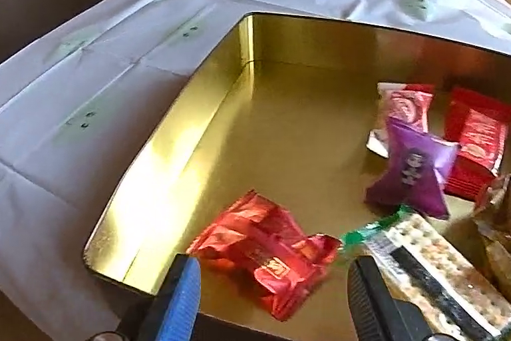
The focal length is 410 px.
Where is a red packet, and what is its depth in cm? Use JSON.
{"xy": [269, 252], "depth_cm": 20.3}
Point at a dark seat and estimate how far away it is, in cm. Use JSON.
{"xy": [10, 26], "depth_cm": 46.6}
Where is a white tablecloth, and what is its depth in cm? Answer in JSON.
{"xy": [63, 106], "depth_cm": 33.2}
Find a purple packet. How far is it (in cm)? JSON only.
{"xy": [416, 169], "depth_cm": 24.2}
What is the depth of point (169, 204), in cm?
25.6
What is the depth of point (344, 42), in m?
0.348
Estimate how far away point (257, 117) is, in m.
0.320
